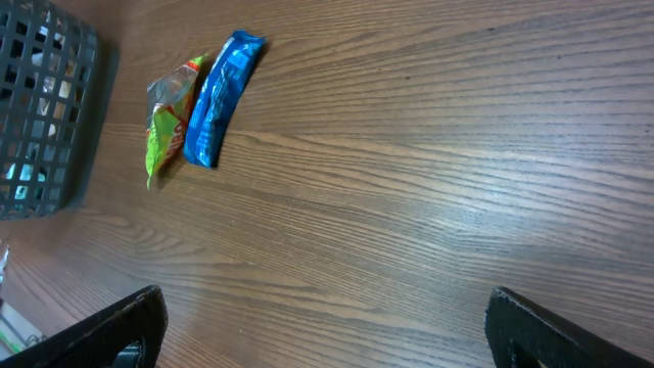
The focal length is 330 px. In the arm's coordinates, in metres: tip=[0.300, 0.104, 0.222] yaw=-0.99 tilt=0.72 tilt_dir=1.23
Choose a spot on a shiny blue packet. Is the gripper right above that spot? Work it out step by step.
Shiny blue packet: at (228, 77)
Spot straight below the gripper: (446, 249)
Gap right in the image ≈ -0.253 m
Gap up in the image ≈ 0.209 m
Image right, in the arm's axes = (cos(yaw), sin(yaw)) = (cos(-0.99), sin(-0.99)) = (0.549, -0.836)
Image up, in the arm's axes = (-sin(yaw), cos(yaw)) = (0.836, 0.549)
Move = gap right × image right + gap up × image up = -0.253 × (0.549, -0.836) + 0.209 × (0.836, 0.549) = (0.036, 0.326) m
New position = tip + move = (0.300, 0.104) + (0.036, 0.326) = (0.336, 0.430) m
Distance to move = √(0.036² + 0.326²) = 0.328 m
Lined up (within 0.02 m)? 0.328 ≥ 0.02, so no
